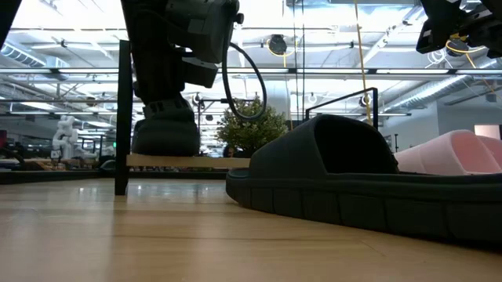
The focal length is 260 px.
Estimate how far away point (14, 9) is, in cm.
38.3
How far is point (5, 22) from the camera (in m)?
0.38
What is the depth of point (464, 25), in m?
0.36
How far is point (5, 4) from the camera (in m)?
0.37
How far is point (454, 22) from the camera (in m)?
0.35
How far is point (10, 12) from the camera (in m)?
0.38
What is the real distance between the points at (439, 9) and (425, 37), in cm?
7.7
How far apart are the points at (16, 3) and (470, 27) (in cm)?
65.3
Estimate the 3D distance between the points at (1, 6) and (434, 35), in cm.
62.2
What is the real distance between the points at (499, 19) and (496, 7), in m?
0.02
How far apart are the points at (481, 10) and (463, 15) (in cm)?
2.3
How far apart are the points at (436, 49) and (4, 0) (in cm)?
64.0
